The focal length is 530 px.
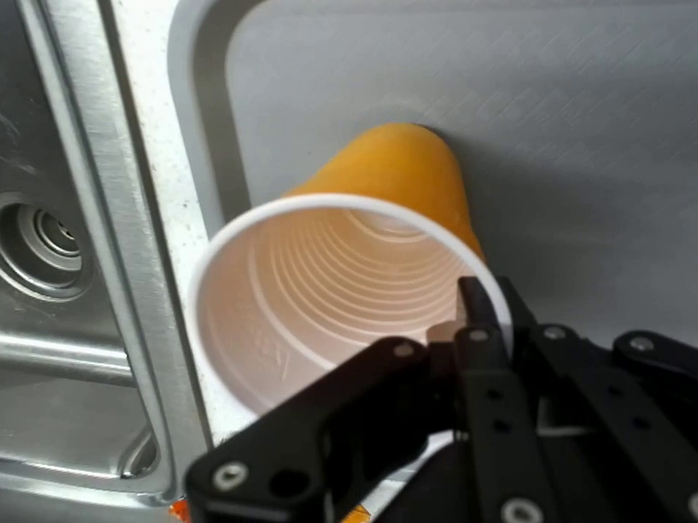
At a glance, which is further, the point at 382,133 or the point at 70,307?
the point at 70,307

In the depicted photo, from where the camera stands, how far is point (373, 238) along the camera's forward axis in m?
0.235

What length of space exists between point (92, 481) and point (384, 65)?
0.410 meters

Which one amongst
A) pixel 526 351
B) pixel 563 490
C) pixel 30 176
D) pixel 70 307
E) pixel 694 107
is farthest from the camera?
pixel 70 307

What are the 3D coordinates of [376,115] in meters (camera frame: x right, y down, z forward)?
(0.013, -0.068, 0.247)

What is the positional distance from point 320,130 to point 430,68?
6.0 cm

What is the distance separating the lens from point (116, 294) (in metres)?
0.333

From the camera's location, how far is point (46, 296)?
1.685 ft

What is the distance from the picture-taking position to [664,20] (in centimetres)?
20.1

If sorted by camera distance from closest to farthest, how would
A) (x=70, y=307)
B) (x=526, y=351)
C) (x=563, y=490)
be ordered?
(x=563, y=490) < (x=526, y=351) < (x=70, y=307)

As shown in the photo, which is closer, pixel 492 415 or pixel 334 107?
pixel 492 415

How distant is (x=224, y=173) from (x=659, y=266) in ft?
0.724

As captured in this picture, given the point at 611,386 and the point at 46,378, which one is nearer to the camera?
the point at 611,386

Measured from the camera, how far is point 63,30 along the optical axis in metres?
0.257

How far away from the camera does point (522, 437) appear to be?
0.084 meters

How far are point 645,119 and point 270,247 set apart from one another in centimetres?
16.6

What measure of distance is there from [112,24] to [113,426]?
353mm

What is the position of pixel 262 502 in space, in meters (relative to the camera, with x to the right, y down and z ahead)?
(-0.013, 0.038, 0.086)

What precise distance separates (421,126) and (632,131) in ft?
0.301

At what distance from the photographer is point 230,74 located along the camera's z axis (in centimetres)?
25.3

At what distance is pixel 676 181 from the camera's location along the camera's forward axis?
22.8 cm

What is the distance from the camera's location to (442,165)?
0.639ft

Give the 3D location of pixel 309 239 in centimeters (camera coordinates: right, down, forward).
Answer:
(-1.5, -0.9, 21.1)
